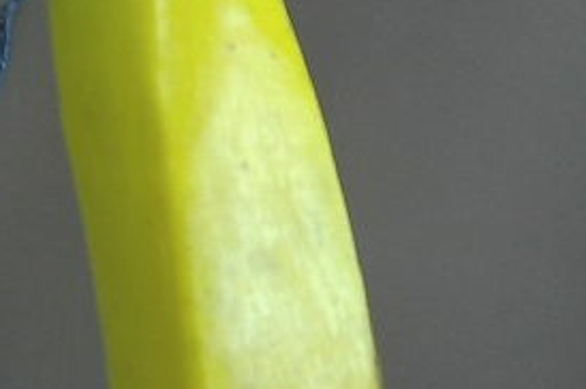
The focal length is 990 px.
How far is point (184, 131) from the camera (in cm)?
12.8
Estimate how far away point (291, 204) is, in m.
0.129
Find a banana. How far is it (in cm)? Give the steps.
Position in the image: (229, 287)
Opposite edges: (84, 219), (337, 178)
Apparent size = √((337 − 84)² + (219 − 178)²) = 256 px
Actual size ≈ 3.5 cm
Depth = focal length × actual size / apparent size = 990 × 3.5 / 256 = 13.5 cm
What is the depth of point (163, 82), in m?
0.129
